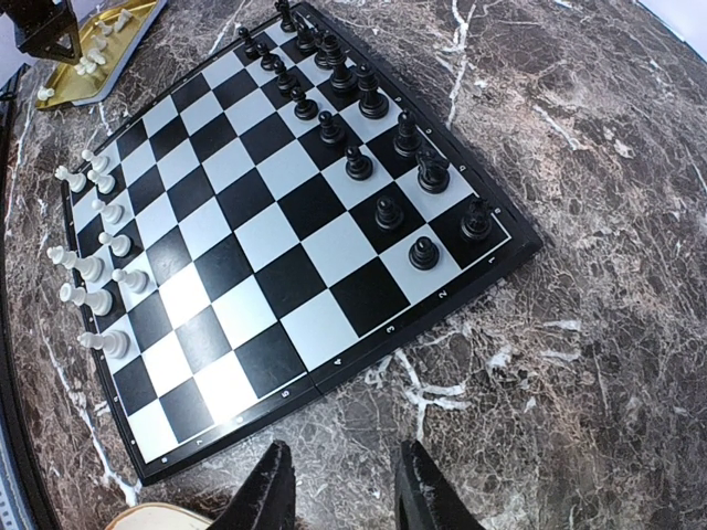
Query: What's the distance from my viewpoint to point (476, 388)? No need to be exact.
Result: It's 19 cm away.
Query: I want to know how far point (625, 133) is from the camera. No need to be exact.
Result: Approximately 20 cm.
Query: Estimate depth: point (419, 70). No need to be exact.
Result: It's about 25 cm away.
